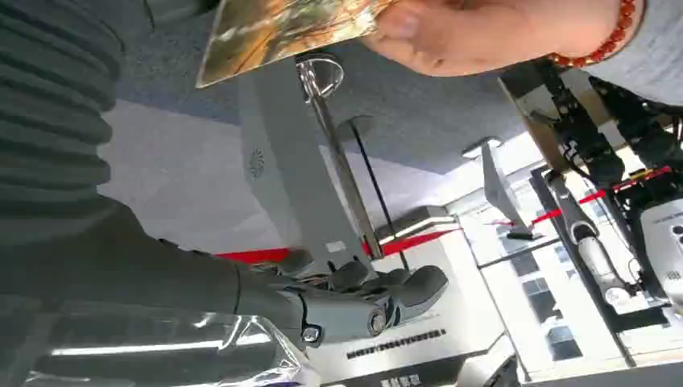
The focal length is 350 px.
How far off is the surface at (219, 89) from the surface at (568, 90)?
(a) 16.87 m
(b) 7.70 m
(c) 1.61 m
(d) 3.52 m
c

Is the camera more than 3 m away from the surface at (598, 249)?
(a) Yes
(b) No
b

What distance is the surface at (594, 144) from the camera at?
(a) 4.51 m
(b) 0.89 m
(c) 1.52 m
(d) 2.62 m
c

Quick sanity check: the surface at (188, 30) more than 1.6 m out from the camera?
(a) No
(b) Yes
a

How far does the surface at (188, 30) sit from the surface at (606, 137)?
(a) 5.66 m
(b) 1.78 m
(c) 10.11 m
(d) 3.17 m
b

